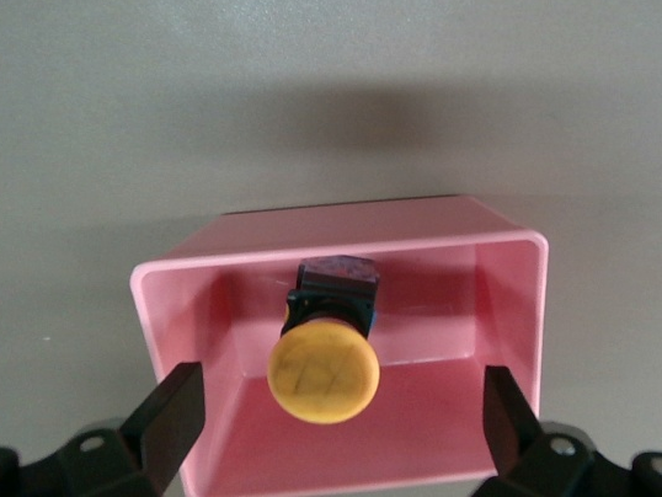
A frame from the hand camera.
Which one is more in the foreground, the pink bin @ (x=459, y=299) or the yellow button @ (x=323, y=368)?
The yellow button, it seems.
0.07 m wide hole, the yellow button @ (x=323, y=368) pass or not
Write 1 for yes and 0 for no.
1
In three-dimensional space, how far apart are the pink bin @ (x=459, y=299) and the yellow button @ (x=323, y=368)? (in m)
It comes to 0.108 m.
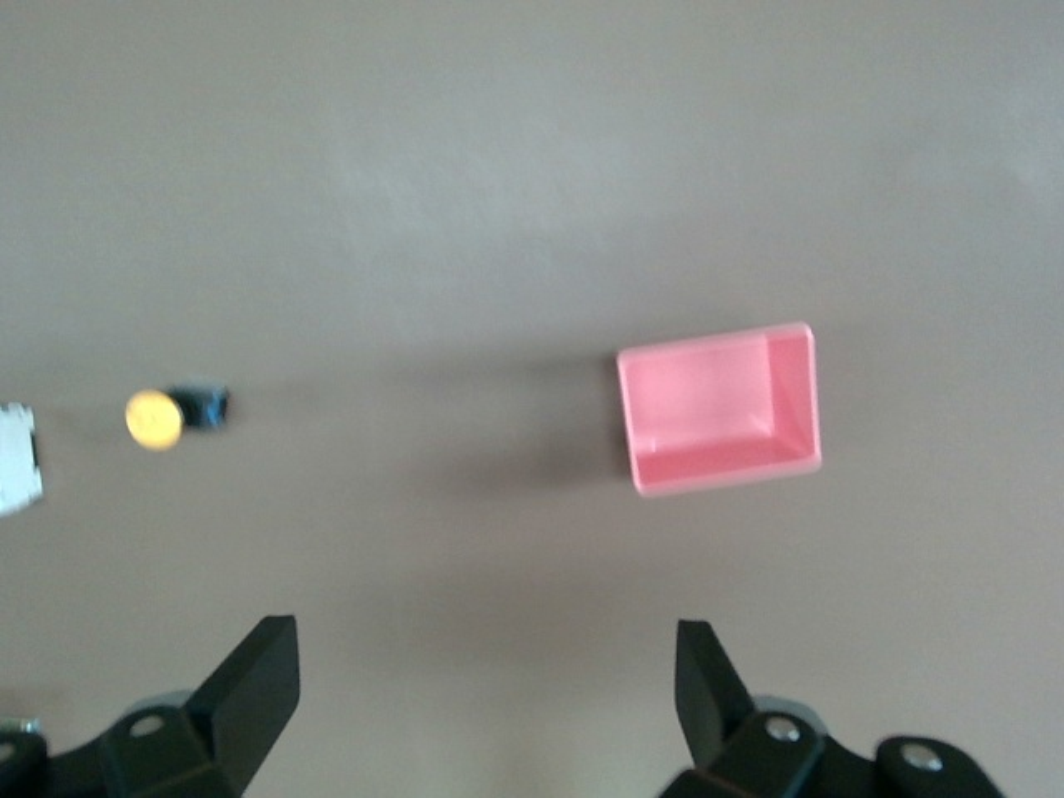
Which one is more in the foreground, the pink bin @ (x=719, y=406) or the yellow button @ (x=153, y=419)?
The yellow button, it seems.
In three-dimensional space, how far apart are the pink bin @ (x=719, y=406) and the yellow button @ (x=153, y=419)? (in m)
It comes to 0.444 m.
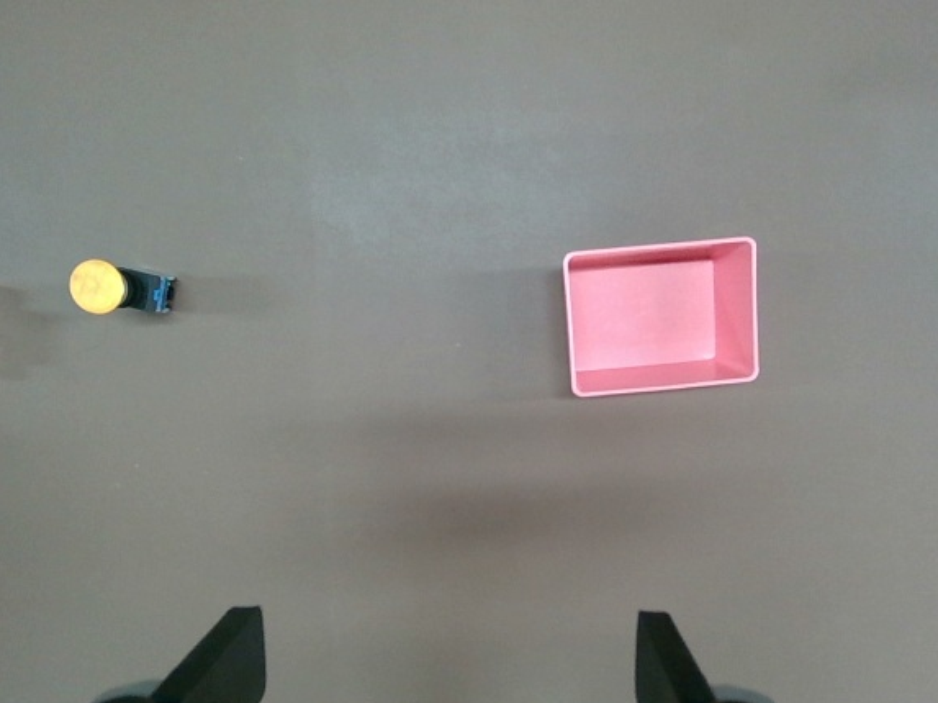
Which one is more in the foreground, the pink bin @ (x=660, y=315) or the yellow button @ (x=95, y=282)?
The yellow button, it seems.
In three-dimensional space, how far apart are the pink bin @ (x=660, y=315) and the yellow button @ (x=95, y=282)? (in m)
It comes to 0.443 m.
